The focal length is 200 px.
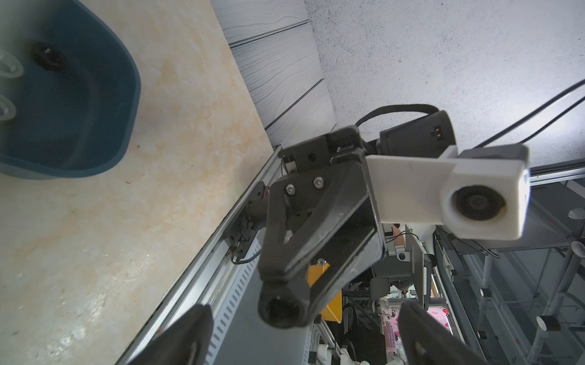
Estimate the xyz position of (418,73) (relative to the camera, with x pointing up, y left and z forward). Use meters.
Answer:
(0.311, -0.327, 0.563)

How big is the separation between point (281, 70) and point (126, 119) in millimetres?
507

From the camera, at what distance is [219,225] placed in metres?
0.40

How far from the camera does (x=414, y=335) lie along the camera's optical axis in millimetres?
79

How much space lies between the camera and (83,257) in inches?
8.41

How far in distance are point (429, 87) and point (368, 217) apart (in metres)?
0.62

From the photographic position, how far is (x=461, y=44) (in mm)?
514

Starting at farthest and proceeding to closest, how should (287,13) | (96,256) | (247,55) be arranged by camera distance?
(247,55), (287,13), (96,256)

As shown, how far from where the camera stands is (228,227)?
41.5 centimetres

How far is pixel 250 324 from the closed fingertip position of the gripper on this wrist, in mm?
403

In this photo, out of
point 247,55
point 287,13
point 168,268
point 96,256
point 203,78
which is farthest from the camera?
point 247,55

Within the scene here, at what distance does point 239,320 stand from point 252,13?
70.1 centimetres

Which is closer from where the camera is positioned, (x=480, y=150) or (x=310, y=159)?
(x=480, y=150)

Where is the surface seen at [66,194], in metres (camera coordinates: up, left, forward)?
(0.000, 0.240, 0.210)

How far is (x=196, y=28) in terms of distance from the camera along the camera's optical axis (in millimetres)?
433

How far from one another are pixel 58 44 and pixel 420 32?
2.212ft

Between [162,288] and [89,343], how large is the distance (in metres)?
0.08

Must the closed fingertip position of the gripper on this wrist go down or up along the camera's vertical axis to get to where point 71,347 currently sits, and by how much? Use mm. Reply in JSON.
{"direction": "down", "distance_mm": 87}

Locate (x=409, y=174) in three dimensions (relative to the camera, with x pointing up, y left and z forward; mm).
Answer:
(10, -65, 121)

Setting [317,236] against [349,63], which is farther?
[349,63]

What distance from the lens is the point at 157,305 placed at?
27.1 cm

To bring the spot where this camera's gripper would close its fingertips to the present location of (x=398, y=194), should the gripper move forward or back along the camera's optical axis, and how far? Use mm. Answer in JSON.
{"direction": "forward", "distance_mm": 36}

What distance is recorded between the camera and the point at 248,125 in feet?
1.85

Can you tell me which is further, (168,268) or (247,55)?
(247,55)

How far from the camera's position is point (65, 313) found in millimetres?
196

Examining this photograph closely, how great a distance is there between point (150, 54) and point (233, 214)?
292mm

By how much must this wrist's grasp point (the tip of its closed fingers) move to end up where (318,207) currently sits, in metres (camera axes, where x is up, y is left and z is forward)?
(0.044, -0.010, 0.010)
